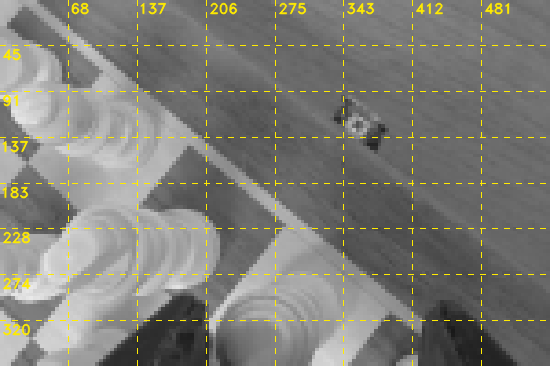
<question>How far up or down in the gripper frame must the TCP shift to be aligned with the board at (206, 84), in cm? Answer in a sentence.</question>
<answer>Measured in the wrist cam image, the board at (206, 84)'s vertical distance from the end effector's aim line is 1.1 centimetres up.</answer>
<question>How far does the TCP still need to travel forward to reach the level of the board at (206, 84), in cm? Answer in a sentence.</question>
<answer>Looking down the gripper's axis, the fingertips are behind the board at (206, 84) by 6.7 centimetres.</answer>
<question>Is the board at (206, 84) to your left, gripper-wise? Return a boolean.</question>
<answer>True</answer>
